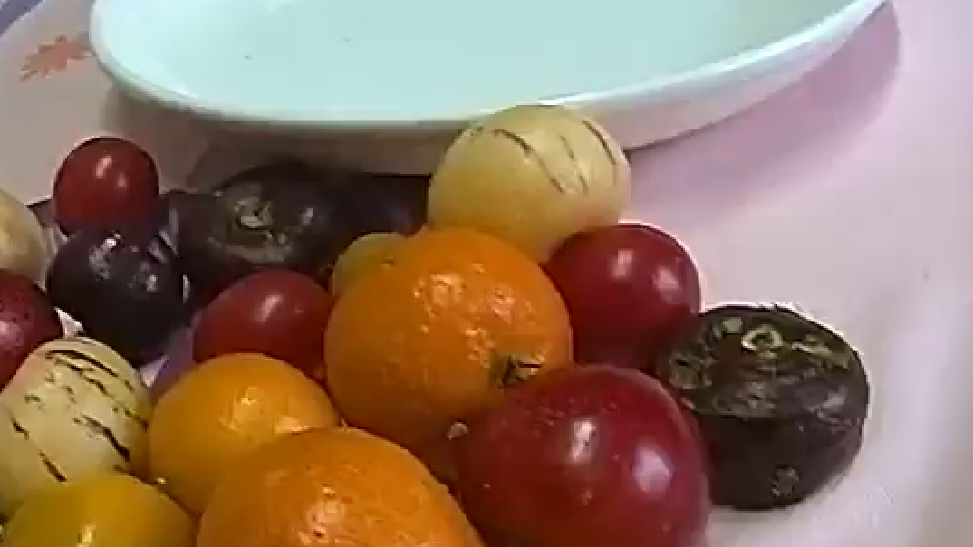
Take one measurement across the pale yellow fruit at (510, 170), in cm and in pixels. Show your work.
Real size ~ 3.8 cm
Edges: (448, 150), (623, 207)
Size in pixels = sqrt((623 - 448)**2 + (207 - 150)**2) = 184 px
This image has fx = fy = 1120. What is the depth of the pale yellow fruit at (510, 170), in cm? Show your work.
Depth = focal length * real size / size in pixels = 1120 * 3.8 / 184 = 23.1 cm
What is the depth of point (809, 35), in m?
0.255
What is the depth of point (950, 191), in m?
0.262
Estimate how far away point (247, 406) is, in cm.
19.2
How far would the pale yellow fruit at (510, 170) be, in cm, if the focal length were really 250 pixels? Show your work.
Depth = focal length * real size / size in pixels = 250 * 3.8 / 184 = 5.2 cm
